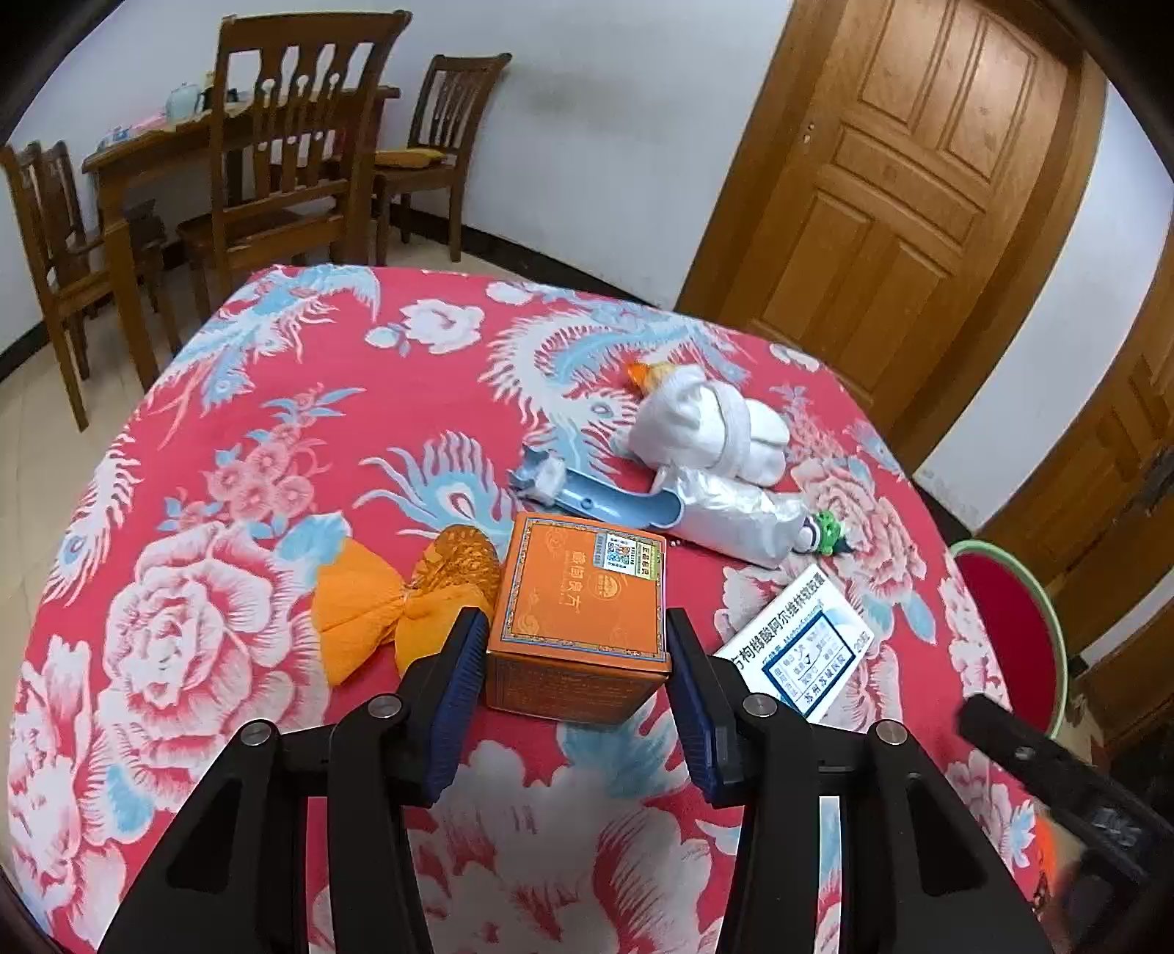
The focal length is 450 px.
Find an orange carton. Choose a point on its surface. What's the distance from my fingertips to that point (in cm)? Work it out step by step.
Where the fingertips would meet: pixel (576, 620), depth: about 13.1 cm
Orange carton: pixel (577, 637), depth: about 10.3 cm
Forward = object depth - fingertip depth = 10.3 - 13.1 = -2.8 cm
Right of the fingertips: about 0.0 cm
Down from the fingertips: about -0.3 cm
Distance = sqrt(forward^2 + right^2 + down^2) = sqrt((-2.8)^2 + 0.0^2 + (-0.3)^2) = 2.8 cm
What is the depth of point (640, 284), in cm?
142.5
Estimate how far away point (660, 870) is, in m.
0.111
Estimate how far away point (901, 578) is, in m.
0.232
